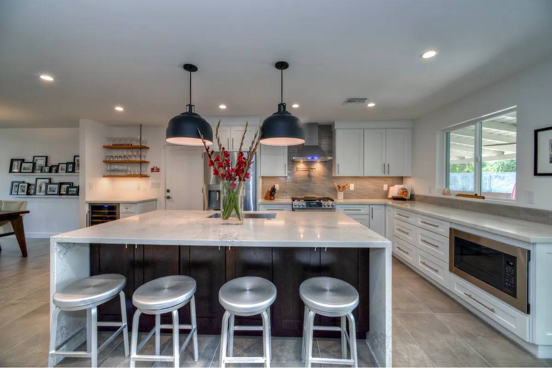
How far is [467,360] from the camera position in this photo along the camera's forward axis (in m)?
1.60

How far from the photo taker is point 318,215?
2.38m

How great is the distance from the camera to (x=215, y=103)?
320 cm

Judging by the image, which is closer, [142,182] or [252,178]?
[252,178]

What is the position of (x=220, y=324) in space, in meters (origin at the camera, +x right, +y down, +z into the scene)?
(-0.46, 1.17, 1.83)

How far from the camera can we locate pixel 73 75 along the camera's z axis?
2342 mm

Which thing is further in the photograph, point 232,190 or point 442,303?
point 442,303

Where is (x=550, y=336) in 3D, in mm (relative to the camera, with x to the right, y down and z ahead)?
(1971, 1096, 1588)

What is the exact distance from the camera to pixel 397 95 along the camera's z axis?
9.45 feet

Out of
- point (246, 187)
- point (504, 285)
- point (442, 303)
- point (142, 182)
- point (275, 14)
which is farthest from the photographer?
point (142, 182)

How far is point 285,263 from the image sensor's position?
5.79 feet

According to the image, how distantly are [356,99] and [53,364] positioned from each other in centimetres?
388

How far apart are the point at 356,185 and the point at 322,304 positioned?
3609 millimetres

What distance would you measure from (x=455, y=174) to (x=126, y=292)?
4.30m

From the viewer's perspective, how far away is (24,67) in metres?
2.18

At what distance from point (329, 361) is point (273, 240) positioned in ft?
2.51

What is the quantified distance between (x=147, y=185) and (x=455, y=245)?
5.25 metres

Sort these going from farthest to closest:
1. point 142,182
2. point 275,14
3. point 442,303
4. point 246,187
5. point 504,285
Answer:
point 142,182 → point 246,187 → point 442,303 → point 504,285 → point 275,14

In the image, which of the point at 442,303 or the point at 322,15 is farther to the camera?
the point at 442,303

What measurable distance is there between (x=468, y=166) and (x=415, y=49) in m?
2.08

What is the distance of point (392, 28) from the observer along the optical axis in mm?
1610

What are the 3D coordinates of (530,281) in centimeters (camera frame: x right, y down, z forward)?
(184, 71, 160)

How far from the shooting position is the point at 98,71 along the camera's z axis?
2244mm
